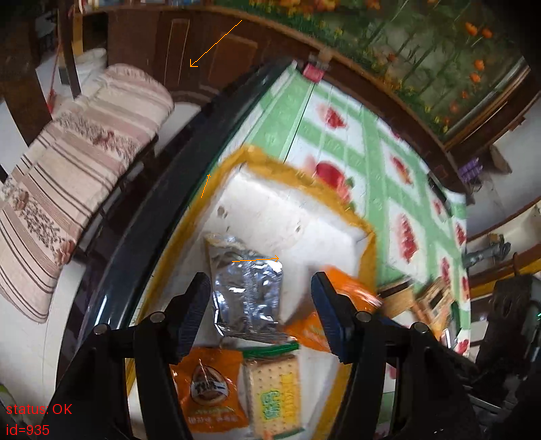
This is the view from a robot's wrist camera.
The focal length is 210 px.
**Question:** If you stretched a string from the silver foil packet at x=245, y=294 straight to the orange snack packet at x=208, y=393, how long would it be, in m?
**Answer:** 0.089 meters

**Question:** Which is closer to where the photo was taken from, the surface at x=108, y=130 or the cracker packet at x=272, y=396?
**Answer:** the cracker packet at x=272, y=396

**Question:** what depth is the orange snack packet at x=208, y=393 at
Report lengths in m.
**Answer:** 0.116 meters

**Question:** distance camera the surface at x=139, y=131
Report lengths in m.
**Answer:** 0.435 meters

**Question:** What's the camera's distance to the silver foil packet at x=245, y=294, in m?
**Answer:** 0.159 meters

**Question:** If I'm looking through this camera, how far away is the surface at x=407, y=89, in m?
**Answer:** 0.844 meters

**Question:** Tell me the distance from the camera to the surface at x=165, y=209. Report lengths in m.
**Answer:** 0.179 meters

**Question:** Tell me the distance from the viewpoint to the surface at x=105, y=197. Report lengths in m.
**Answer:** 0.373 meters

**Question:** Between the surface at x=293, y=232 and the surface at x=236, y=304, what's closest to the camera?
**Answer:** the surface at x=236, y=304

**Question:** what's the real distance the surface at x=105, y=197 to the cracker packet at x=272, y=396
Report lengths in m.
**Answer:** 0.478 meters

